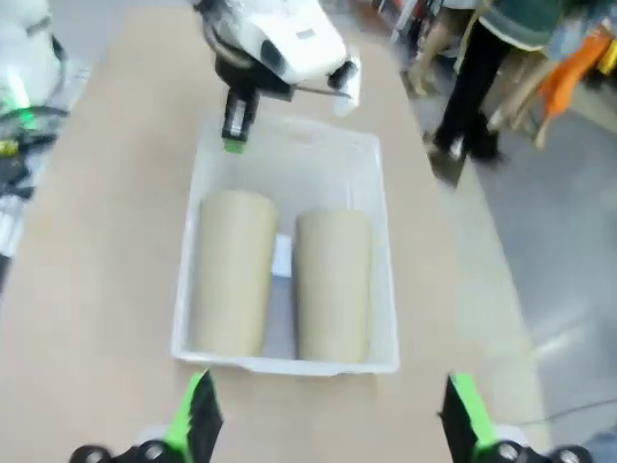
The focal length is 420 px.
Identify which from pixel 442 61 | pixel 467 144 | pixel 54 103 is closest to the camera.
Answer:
pixel 54 103

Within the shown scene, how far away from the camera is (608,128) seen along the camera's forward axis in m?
3.479

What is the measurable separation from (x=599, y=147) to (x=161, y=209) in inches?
153.56

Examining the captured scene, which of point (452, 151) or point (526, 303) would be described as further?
point (452, 151)

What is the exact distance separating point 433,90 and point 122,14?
197.3cm

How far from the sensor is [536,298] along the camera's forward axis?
5.989ft

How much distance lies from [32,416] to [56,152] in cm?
34.8

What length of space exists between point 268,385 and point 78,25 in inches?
91.82

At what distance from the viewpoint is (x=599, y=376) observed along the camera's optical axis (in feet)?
5.435

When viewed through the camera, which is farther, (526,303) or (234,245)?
(526,303)

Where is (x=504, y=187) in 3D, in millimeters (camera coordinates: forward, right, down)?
(2236, 1133, -271)

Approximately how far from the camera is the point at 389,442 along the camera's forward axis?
0.401 m

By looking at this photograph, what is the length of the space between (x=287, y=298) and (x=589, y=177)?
3.169 m

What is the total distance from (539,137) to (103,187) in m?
2.866

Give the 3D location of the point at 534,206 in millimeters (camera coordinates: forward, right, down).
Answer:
(2237, 1341, -165)

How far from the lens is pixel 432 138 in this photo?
2170mm

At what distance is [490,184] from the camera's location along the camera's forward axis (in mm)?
2205

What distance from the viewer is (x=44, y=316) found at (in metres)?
0.378

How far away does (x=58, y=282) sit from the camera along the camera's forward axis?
40.3 cm

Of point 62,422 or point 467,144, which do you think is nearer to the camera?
point 62,422

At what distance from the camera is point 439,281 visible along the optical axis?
1.794 feet

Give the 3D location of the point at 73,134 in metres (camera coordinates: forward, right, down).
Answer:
(0.523, -0.337, -0.143)

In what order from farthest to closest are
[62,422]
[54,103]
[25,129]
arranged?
[54,103], [25,129], [62,422]
